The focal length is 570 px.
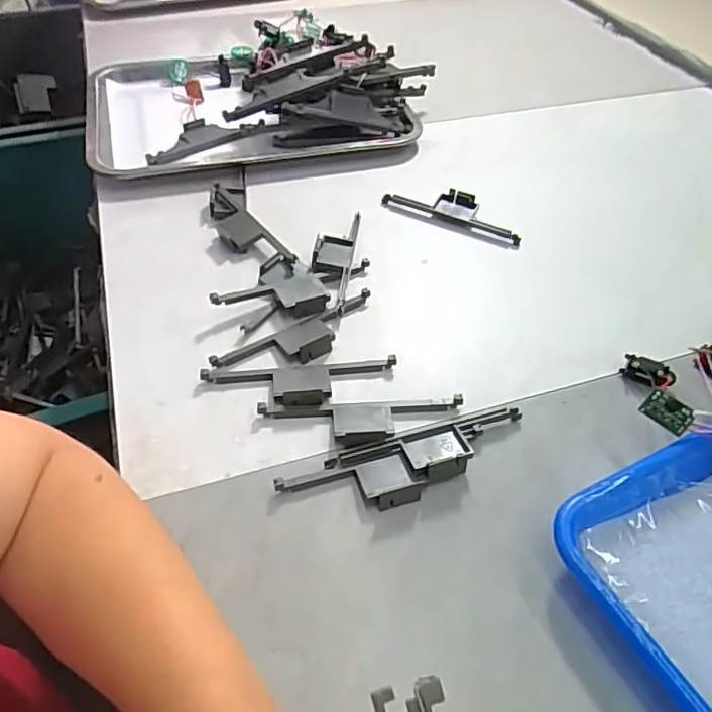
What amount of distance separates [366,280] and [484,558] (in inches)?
9.83

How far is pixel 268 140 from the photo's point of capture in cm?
63.2

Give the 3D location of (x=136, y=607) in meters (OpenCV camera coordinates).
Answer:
(-0.095, 0.109, 0.248)

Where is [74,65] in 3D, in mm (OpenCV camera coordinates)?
(-545, -563, 1107)

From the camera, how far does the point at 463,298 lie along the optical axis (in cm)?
49.0

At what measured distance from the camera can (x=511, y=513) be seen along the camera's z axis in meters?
0.349

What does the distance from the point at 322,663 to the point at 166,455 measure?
0.159m

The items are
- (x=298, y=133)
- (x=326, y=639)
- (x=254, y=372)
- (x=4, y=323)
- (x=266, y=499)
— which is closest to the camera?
(x=326, y=639)

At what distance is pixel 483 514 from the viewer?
34.8 cm

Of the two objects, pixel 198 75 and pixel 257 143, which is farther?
pixel 198 75

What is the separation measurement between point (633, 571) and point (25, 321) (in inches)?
31.08

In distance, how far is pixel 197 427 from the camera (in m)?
0.385

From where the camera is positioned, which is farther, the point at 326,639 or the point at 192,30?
the point at 192,30

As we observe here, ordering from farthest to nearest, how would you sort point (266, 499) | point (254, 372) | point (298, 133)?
point (298, 133) → point (254, 372) → point (266, 499)

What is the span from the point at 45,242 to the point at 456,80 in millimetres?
656

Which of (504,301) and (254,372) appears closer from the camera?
(254,372)

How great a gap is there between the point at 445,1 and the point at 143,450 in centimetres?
102.2

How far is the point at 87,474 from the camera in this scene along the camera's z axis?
292mm

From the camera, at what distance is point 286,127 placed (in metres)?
0.614

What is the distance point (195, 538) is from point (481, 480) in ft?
0.583

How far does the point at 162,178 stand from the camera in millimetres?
573

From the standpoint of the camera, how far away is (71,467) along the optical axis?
29.3 cm

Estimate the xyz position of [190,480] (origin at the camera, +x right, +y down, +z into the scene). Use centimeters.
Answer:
(-10.4, 7.8, 35.8)
